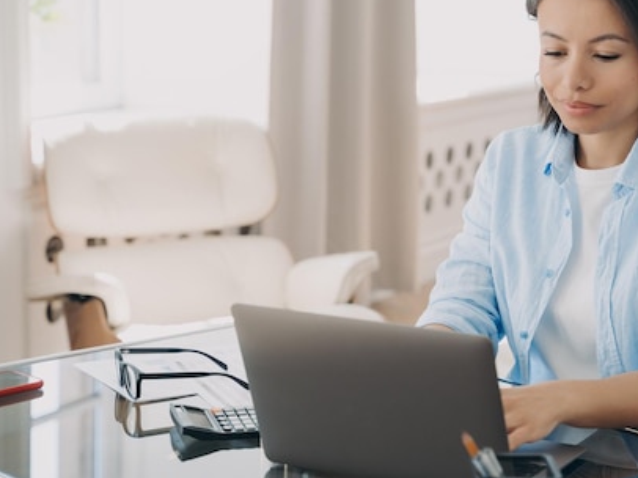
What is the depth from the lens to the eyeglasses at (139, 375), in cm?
313.5
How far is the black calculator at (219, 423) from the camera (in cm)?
293.0
